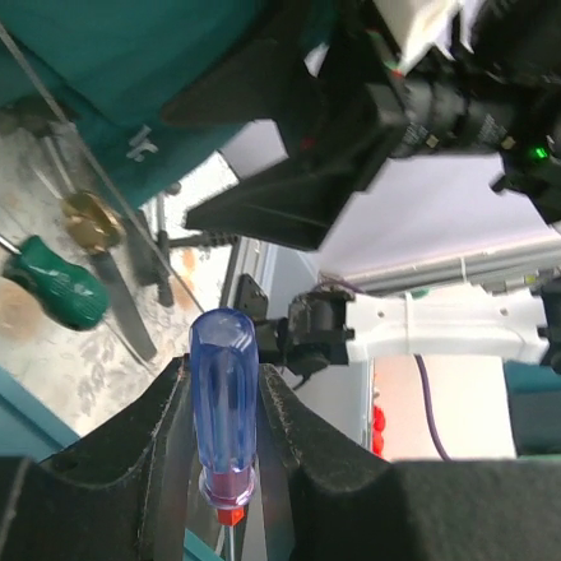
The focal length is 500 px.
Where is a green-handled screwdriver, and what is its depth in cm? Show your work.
Position in the image: (69, 293)
Edge pixels: (13, 280), (43, 241)
Size in pixels = √((43 - 13)² + (280 - 241)²) = 49 px
True size ≈ 2.6 cm
Distance from the camera = focal length × true size / size in pixels = 500 × 2.6 / 49 = 26.5 cm
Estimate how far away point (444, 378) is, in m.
2.333
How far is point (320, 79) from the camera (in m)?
0.281
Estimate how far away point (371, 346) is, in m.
0.538
